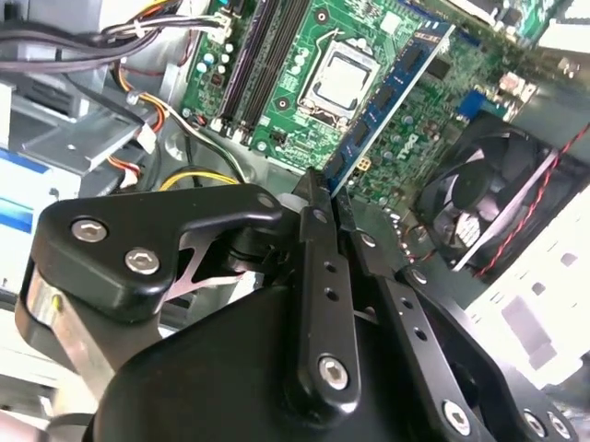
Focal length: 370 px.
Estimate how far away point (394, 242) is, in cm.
33.4
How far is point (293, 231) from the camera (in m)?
0.121
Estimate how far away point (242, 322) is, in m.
0.077
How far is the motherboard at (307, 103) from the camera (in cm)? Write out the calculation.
True size ~ 28.1 cm
Edge pixels: (182, 103), (525, 103)
Size in pixels = 525 - 182 = 343 px
Distance from the camera = focal length * true size / size in pixels = 370 * 28.1 / 343 = 30.3 cm
